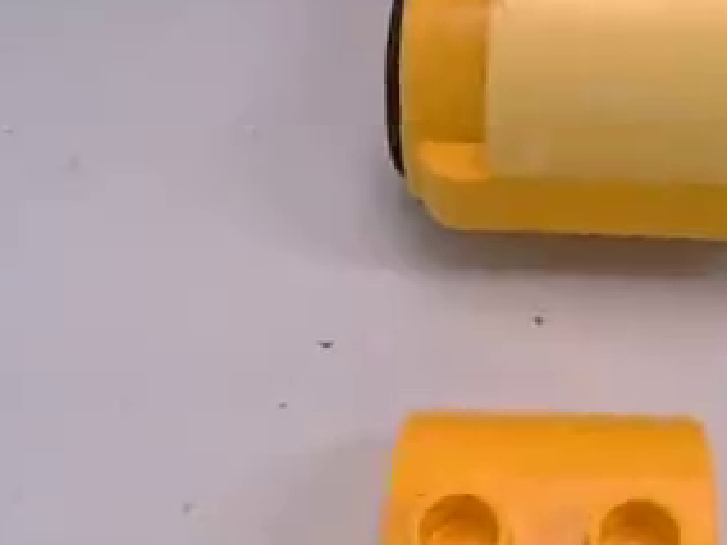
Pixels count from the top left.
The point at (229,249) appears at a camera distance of 14.9cm.
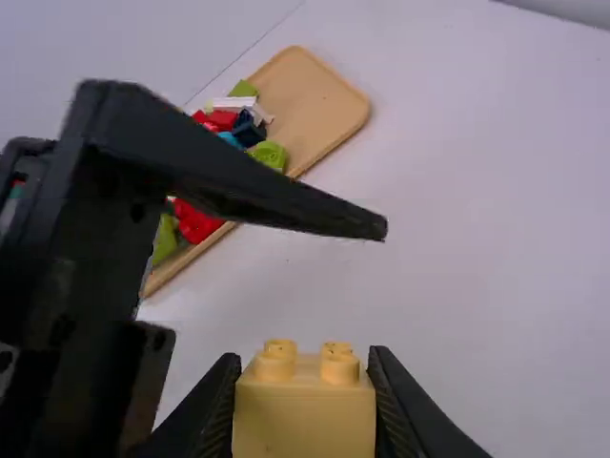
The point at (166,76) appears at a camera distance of 67.4cm.
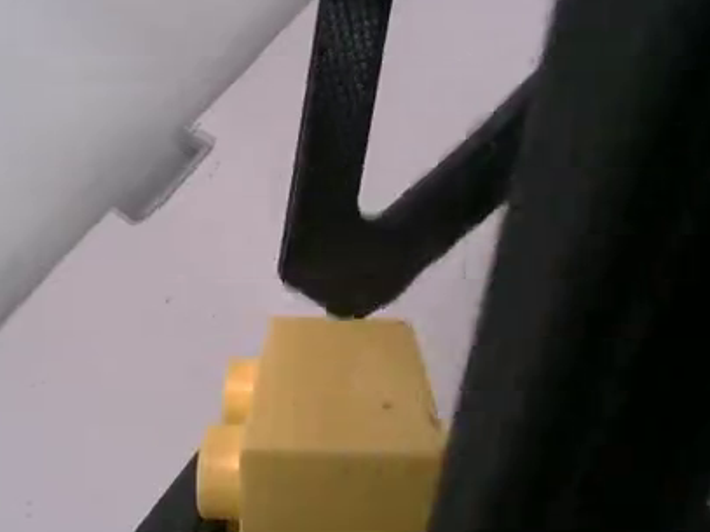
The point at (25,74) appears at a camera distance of 35.3cm.
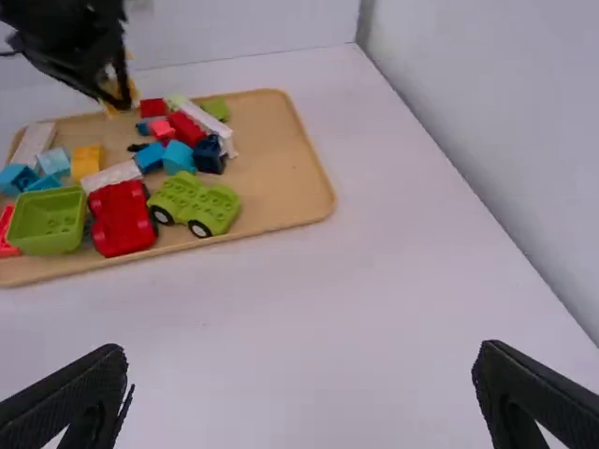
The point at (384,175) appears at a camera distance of 47.6cm.
